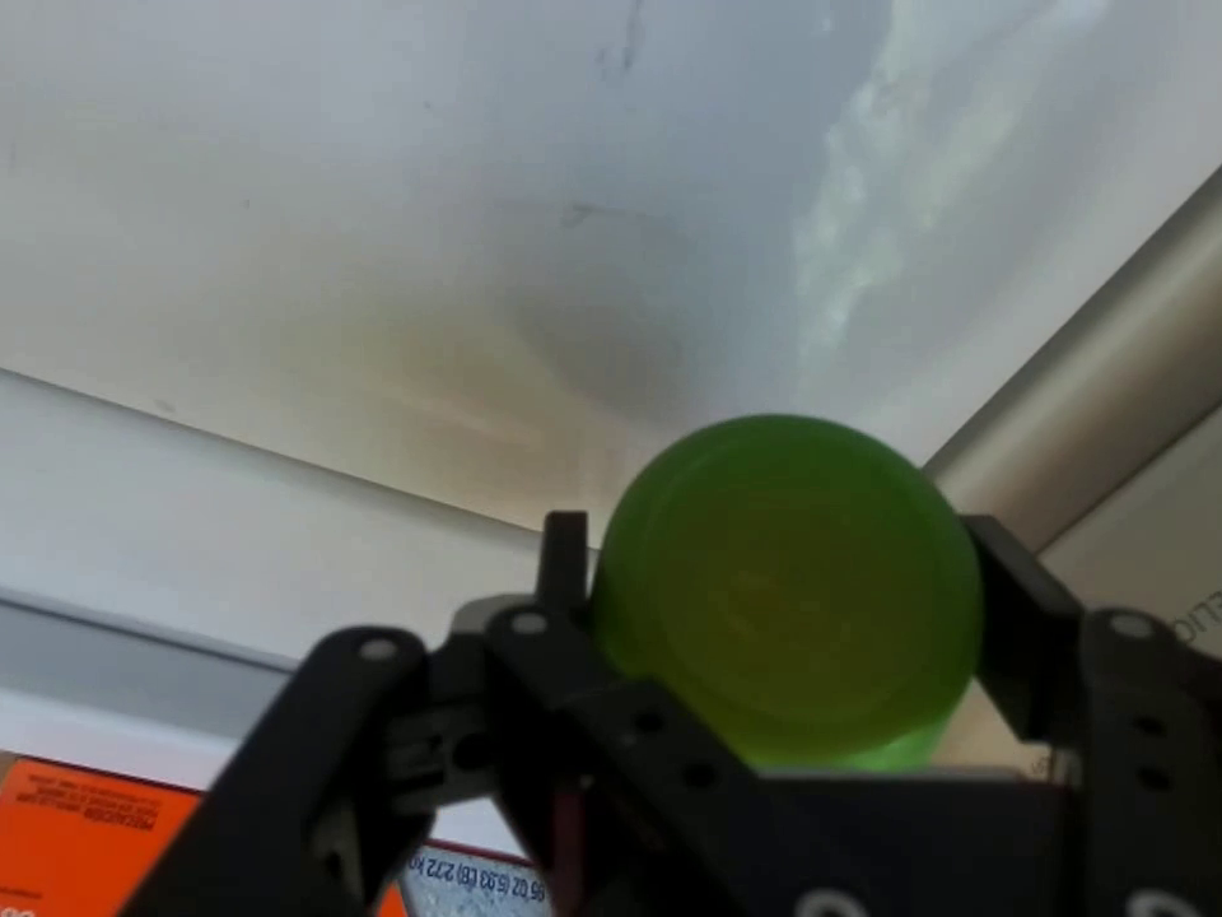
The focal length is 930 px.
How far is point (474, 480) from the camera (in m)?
0.249
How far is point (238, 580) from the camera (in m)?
0.278
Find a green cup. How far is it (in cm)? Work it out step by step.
Position in the image: (791, 597)
Endpoints: (640, 473), (956, 707)
Size in pixels = sqrt((956 - 640)^2 + (707 - 473)^2) = 393 px
Actual size: about 5.9 cm
Distance = focal length * actual size / size in pixels = 930 * 5.9 / 393 = 14.0 cm
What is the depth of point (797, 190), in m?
0.191
